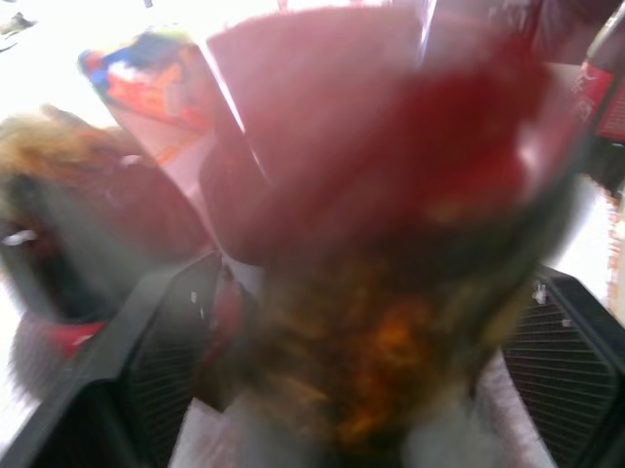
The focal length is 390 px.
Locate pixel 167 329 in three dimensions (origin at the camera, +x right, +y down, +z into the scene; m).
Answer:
(-0.026, 0.017, 0.070)

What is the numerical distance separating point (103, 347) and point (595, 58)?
10.47 inches

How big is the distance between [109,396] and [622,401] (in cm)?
7.7

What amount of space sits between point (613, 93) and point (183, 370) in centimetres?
24.8

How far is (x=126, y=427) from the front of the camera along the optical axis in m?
0.061

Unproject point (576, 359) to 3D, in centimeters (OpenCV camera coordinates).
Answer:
(4.6, 2.2, 6.6)

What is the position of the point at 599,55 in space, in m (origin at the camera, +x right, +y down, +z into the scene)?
(0.156, -0.098, 0.207)

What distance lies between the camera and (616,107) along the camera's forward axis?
204 millimetres

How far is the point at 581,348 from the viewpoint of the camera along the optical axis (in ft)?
0.214

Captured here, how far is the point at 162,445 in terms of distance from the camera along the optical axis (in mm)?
67

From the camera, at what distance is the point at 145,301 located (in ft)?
0.222

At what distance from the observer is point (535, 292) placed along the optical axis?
76 mm

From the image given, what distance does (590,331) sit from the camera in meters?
0.064

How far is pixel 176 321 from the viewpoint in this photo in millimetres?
74

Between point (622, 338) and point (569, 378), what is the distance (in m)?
0.012

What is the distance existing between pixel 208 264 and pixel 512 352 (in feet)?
0.231

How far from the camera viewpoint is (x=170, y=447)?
7.0cm
